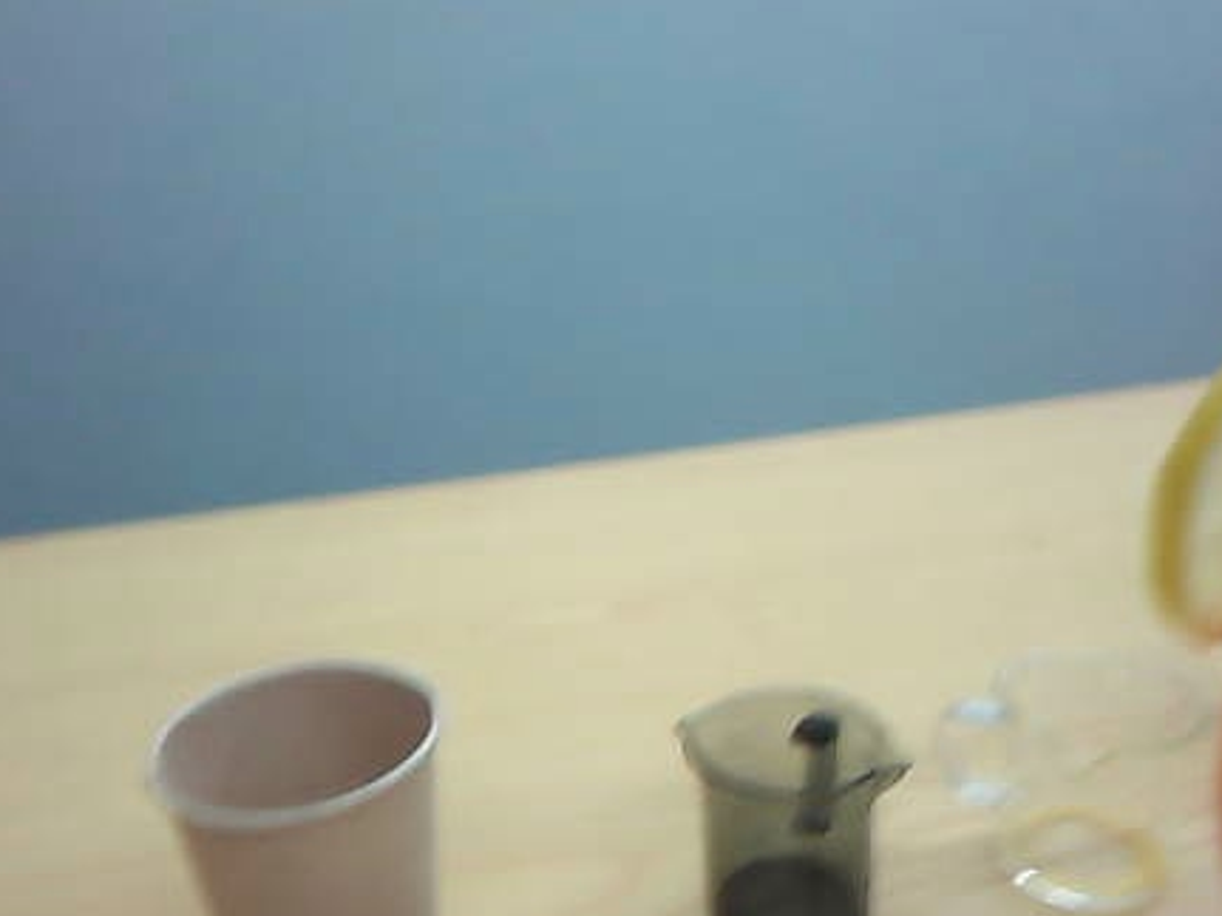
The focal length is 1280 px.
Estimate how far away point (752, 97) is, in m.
0.702
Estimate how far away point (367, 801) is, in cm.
30.9
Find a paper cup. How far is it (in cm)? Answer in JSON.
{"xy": [287, 775], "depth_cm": 35.8}
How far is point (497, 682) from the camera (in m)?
0.536
